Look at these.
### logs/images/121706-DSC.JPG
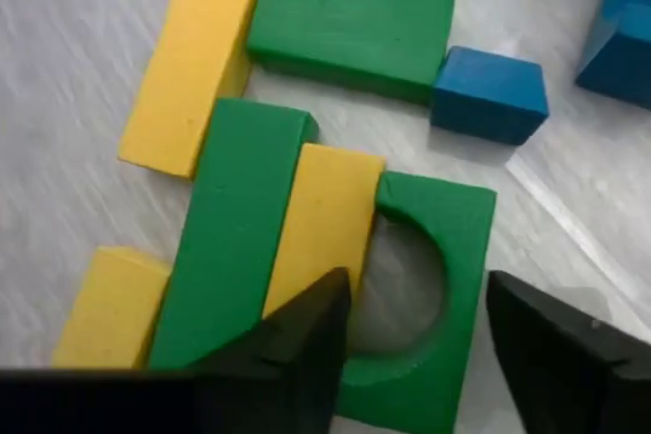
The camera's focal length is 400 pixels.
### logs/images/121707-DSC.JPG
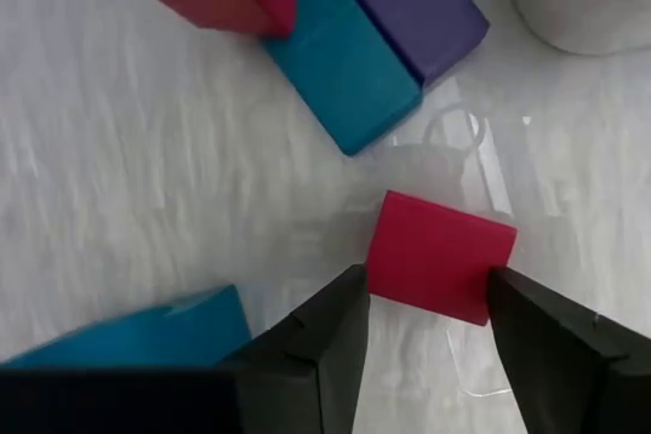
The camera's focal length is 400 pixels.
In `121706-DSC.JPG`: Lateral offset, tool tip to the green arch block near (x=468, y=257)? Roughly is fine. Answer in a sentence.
Centering the tool tip on the green arch block near (x=468, y=257) calls for a sideways translation of 9 millimetres to the right.
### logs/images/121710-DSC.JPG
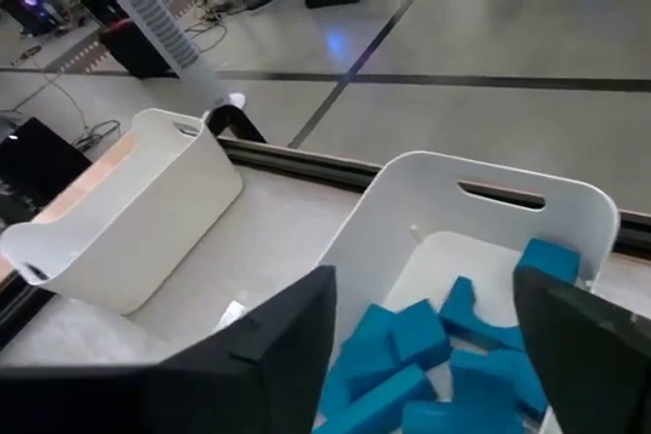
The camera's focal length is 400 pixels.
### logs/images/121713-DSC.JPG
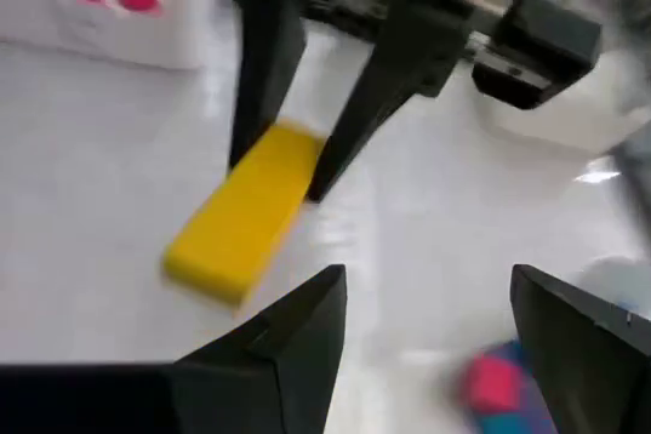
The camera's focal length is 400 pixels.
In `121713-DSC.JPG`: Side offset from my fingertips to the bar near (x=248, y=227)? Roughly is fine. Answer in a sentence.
For the fingers to line up with the bar near (x=248, y=227), the hand should shift 52 millimetres to the left.
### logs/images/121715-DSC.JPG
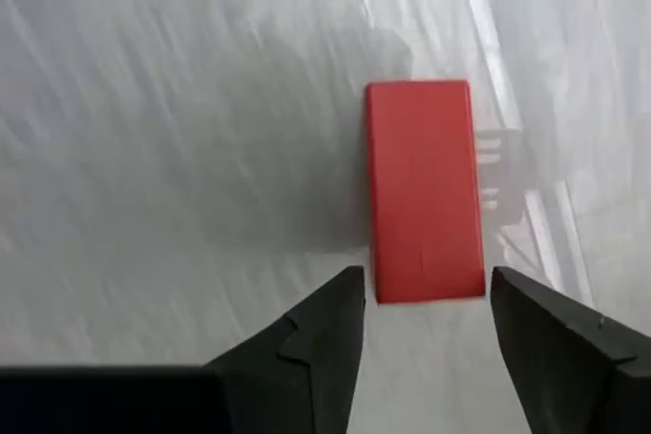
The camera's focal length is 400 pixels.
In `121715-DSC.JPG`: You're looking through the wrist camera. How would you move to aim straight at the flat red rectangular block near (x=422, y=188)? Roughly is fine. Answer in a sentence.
The gripper is lined up with the flat red rectangular block near (x=422, y=188) once it moves 1 millimetre to the left and 28 millimetres up.
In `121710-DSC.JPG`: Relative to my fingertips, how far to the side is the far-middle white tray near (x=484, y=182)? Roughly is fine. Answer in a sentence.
For the fingers to line up with the far-middle white tray near (x=484, y=182), the hand should shift 53 millimetres to the right.
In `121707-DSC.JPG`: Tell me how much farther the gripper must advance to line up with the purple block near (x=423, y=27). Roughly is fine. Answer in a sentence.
The purple block near (x=423, y=27) lies ahead of the gripper tips, along the gripper axis, by 30 millimetres.
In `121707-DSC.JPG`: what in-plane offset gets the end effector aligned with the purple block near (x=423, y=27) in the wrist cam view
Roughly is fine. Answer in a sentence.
Lining up the fingers on the purple block near (x=423, y=27) means moving them 0 millimetres to the right and 67 millimetres up.
